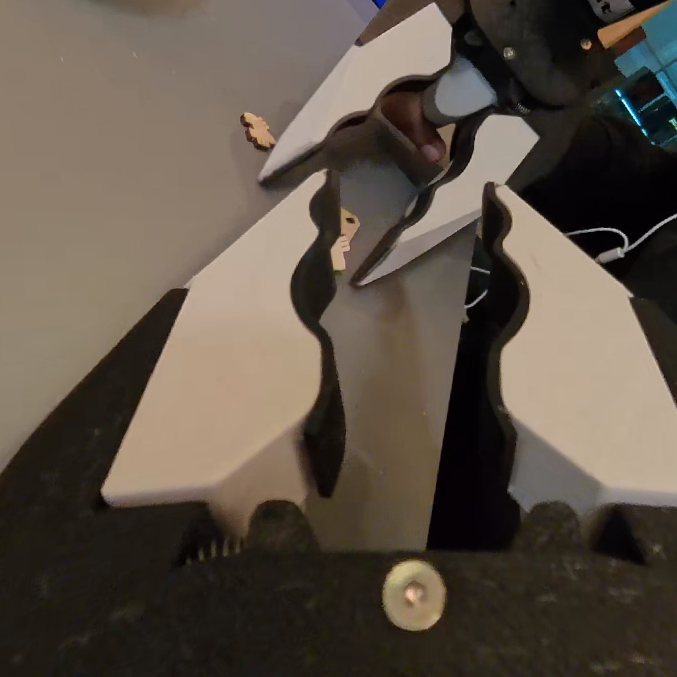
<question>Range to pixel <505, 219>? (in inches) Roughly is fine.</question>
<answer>4</answer>
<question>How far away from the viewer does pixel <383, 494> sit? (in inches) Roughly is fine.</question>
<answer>7</answer>
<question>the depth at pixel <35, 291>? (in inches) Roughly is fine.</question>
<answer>5</answer>
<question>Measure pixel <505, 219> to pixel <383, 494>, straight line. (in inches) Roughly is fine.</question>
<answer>4</answer>
